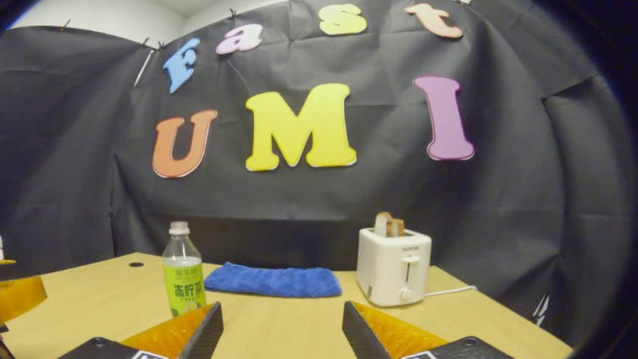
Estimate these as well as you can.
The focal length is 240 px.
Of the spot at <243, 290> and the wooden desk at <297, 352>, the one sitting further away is the spot at <243, 290>.
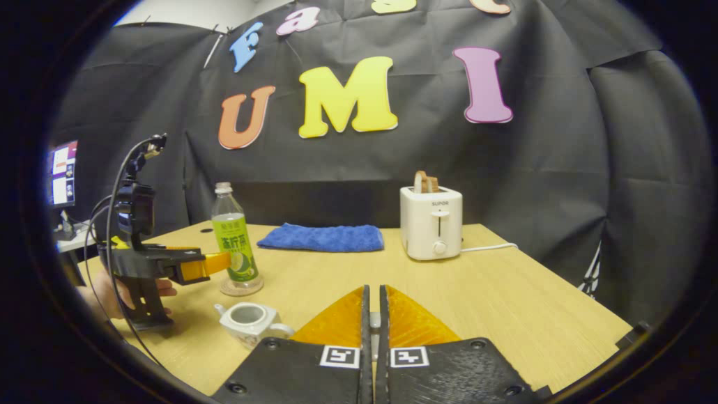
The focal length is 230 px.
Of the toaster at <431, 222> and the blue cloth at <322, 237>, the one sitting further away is the blue cloth.
